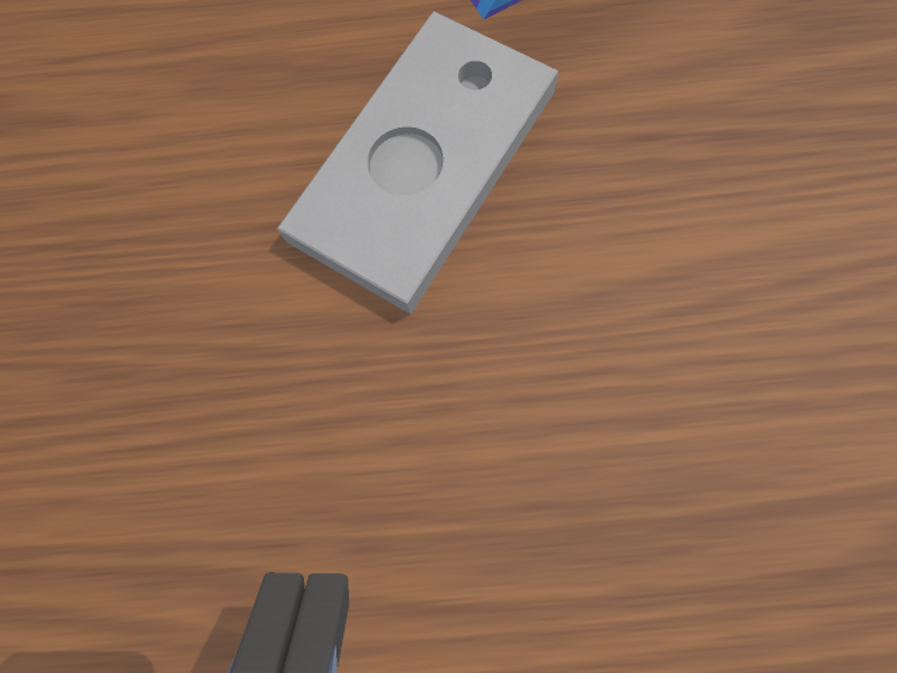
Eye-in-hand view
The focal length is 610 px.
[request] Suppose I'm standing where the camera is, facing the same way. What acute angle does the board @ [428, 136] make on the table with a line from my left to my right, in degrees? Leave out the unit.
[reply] 59
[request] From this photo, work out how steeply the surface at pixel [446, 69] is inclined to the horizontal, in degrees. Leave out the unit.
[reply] 0
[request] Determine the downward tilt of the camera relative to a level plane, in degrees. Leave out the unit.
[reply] 75
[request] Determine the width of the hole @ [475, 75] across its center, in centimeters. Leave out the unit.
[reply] 1
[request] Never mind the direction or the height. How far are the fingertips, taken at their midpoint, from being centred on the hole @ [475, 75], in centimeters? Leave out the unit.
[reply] 13
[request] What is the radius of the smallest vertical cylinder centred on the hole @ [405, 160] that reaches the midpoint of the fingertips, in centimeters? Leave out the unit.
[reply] 10
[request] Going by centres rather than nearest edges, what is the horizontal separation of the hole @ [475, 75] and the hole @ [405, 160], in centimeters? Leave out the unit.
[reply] 3
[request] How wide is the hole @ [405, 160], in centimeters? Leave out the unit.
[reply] 2
